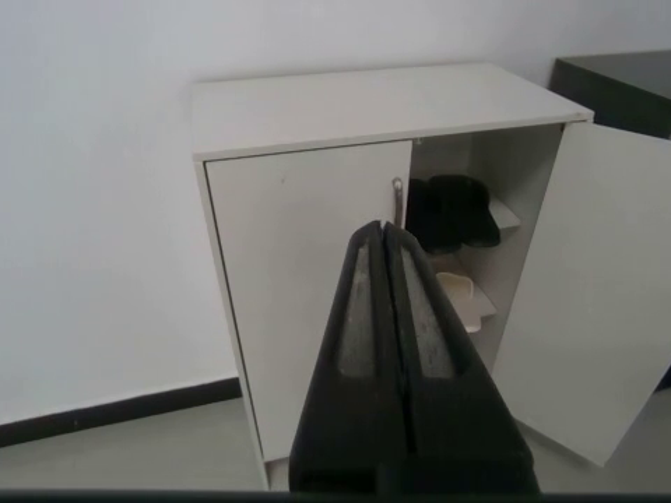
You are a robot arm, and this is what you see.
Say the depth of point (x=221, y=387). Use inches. Close to 47.7 in.
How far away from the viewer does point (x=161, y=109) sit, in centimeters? The depth is 79.0 cm.
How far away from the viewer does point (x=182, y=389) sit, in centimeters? Its depth is about 118.2 cm.
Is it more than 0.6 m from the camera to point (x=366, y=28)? Yes
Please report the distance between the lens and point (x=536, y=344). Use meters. It's about 0.883 m away.
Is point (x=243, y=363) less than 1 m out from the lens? Yes
